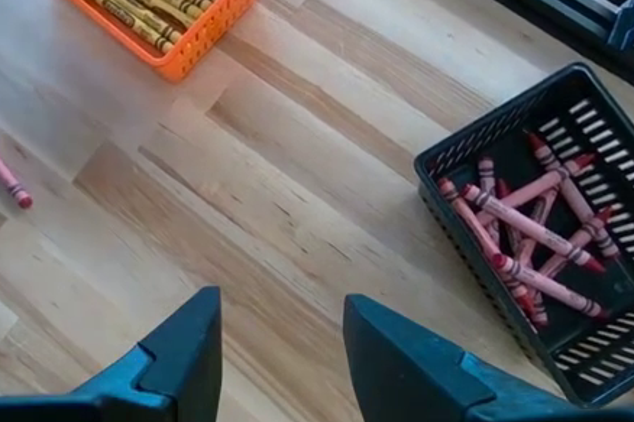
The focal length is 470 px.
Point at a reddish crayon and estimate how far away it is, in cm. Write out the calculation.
Location: (575, 253)
Opposite edges: (463, 189), (603, 271)
Size in the image = sqrt((603 - 463)^2 + (271 - 189)^2) = 162 px
True size: about 9.5 cm
Distance from the camera = focal length * true size / size in the image = 470 * 9.5 / 162 = 27.6 cm
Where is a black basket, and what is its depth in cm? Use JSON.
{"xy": [599, 354], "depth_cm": 26.0}
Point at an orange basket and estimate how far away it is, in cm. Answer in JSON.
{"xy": [181, 61], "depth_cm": 28.5}
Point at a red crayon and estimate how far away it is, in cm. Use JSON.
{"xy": [549, 162], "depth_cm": 29.3}
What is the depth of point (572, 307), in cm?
28.3
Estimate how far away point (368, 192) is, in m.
0.305
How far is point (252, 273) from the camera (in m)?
0.300
